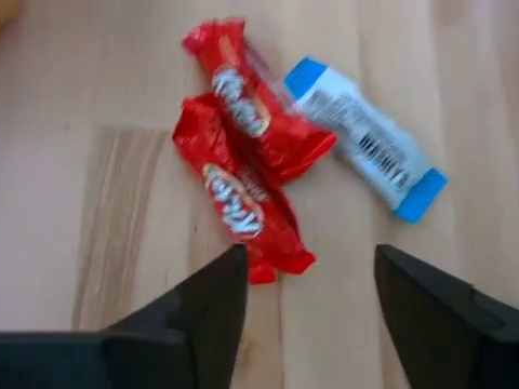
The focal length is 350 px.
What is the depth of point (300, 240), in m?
0.155
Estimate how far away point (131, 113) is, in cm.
15.8
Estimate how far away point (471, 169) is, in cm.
19.1
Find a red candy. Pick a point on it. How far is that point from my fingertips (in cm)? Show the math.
Where the fingertips would meet: pixel (313, 259), depth ≈ 11.0 cm
Red candy: pixel (281, 141), depth ≈ 15.1 cm
Ahead = object depth − fingertip depth = 15.1 − 11.0 = 4.1 cm
Right of the fingertips ≈ -1.0 cm
Down from the fingertips ≈ -4.4 cm
Total distance = √(ahead² + right² + down²) = √(4.1² + (-1.0)² + (-4.4)²) = 6.1 cm
